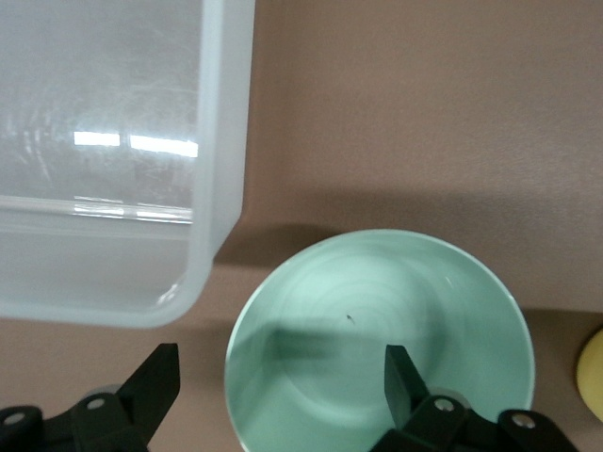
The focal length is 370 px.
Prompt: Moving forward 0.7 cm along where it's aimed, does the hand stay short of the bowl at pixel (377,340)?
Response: yes

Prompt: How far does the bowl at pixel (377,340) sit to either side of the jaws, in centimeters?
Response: right: 5 cm

